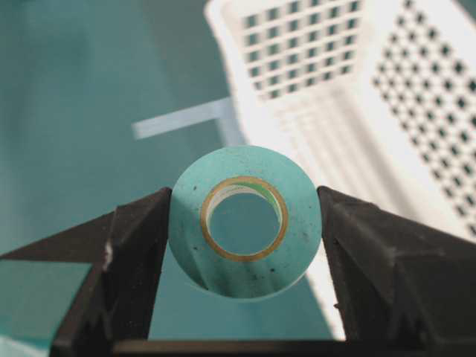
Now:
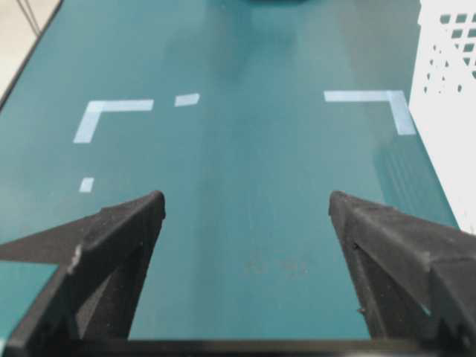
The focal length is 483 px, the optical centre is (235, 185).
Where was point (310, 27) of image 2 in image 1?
[101, 19]
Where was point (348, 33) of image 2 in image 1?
[151, 18]
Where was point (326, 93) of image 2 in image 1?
[137, 126]
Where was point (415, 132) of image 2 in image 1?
hidden
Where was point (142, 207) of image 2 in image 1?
on the gripper
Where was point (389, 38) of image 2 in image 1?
[202, 14]
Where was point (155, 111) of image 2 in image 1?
out of view
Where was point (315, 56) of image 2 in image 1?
[115, 68]
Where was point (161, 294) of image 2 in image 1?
out of view
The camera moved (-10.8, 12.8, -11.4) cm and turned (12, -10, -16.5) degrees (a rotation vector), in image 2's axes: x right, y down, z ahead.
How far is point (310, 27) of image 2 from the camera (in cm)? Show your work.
In image 1: (101, 19)
Lens distortion: small
With the camera's turn undone = (101, 19) rotated by (-12, 10, 16.5) degrees = (226, 111)
Disparity in x = 226 - 310 = -84 px
Pixels from centre = 226 - 235 = -9 px
Depth = (focal length × move right - pixels from centre × move ahead) / disparity = (483 × (-10.8) - (-9) × (-11.4)) / (-84) = (-5216.4 - 102.6) / (-84) = -5319 / (-84) = 63.3 cm
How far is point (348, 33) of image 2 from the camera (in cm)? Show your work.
In image 1: (151, 18)
Lens distortion: small
With the camera's turn undone = (151, 18) rotated by (-12, 10, 16.5) degrees = (271, 121)
Disparity in y = 121 - 33 = 88 px
Pixels from centre = 121 - 185 = -64 px
Depth = (focal length × move down - pixels from centre × move ahead) / disparity = (483 × 12.8 - (-64) × (-11.4)) / 88 = (6182.4 - 729.6) / 88 = 5452.8 / 88 = 62.0 cm
